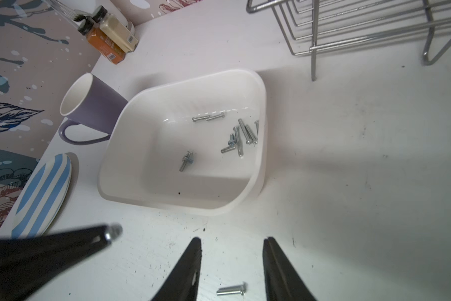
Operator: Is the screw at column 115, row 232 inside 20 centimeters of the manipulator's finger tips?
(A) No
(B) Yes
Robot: B
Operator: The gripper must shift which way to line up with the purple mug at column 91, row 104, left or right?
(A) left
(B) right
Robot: A
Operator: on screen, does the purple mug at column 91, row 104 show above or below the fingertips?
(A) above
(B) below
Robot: A
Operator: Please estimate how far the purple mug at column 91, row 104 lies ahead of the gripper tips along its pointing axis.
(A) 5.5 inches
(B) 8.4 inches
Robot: B
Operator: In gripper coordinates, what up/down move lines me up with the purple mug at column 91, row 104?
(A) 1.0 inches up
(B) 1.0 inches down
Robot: A
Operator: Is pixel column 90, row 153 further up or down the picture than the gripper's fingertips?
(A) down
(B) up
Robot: B
